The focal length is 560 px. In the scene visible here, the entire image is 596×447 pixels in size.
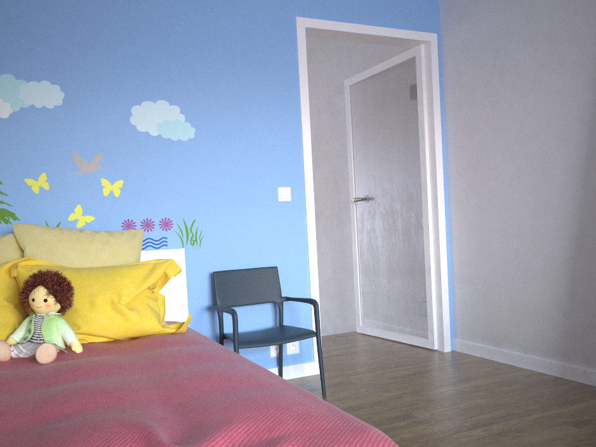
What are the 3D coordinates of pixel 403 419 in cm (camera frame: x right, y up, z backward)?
(47, -88, -248)

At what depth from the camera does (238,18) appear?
10.6 feet

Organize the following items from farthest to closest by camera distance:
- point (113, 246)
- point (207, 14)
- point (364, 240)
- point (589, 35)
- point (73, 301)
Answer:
point (364, 240) → point (207, 14) → point (589, 35) → point (113, 246) → point (73, 301)

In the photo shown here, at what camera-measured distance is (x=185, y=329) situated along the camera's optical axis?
7.80 feet

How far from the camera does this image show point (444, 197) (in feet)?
12.5

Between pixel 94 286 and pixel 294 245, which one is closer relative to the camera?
pixel 94 286

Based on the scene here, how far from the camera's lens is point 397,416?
99.1 inches

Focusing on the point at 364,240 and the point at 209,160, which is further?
the point at 364,240

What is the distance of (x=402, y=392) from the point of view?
114 inches

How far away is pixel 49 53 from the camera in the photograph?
2.80 meters

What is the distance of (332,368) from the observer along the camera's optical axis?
347cm

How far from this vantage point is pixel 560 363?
3019 mm

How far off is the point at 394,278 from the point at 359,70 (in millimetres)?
1796

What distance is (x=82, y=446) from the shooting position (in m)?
1.08

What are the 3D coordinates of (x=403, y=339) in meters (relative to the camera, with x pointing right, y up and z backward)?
(0.77, -0.85, -4.10)

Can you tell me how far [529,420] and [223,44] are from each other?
245 cm

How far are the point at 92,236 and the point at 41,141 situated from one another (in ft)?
1.91

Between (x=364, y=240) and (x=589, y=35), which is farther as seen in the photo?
(x=364, y=240)

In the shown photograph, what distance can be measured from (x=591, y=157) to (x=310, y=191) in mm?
1500

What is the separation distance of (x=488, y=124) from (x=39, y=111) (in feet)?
8.27

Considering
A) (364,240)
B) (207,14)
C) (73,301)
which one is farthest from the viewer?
(364,240)

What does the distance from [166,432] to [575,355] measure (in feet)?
8.22

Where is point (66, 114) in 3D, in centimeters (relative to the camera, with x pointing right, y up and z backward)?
(-116, 54, -282)
